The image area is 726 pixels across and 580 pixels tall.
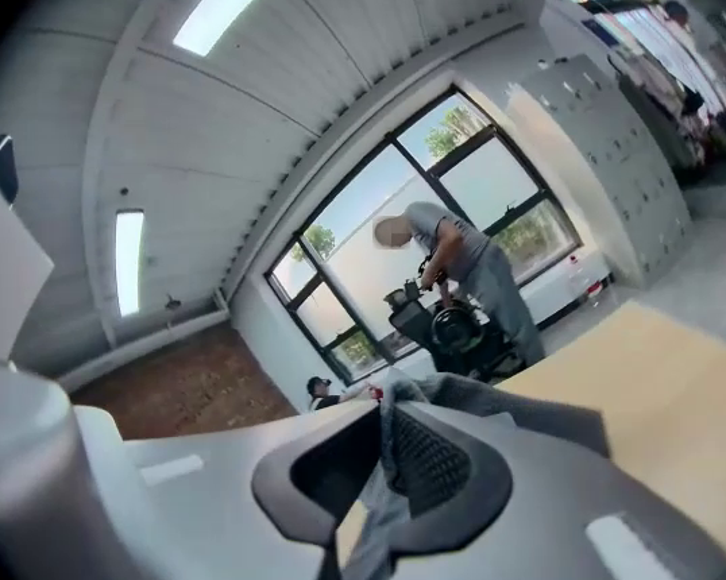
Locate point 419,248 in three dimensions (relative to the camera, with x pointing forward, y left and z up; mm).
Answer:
(2112, -595, 449)

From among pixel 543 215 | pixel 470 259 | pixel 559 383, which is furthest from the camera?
pixel 543 215

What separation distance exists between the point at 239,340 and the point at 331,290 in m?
2.046

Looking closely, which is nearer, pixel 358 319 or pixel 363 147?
pixel 363 147

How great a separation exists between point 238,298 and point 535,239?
4.098 metres

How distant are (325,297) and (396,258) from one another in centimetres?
109.3

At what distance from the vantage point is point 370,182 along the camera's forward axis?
7.167 ft

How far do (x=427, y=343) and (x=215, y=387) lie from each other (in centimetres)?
306.4

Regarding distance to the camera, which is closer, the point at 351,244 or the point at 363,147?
the point at 363,147

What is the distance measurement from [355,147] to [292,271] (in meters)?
1.832

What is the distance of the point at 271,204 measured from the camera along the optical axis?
2254 mm

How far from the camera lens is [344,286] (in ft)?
8.516

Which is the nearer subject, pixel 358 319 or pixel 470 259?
pixel 470 259

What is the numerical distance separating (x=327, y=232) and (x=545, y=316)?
256.9cm

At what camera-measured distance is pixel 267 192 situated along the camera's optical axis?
213.2 centimetres

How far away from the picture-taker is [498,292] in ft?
3.309

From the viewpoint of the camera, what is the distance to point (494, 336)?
1.205 m

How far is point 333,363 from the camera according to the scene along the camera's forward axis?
9.604 ft

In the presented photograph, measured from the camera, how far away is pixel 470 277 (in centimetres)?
110.3

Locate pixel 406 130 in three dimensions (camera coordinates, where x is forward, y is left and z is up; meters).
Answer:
(1.866, -0.423, 1.739)

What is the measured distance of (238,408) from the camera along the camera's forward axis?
256.2 centimetres

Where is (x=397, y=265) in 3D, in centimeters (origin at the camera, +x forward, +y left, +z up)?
(225.3, -38.4, 28.4)

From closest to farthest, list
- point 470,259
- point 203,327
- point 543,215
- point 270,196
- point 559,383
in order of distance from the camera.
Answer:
point 559,383 → point 470,259 → point 543,215 → point 270,196 → point 203,327
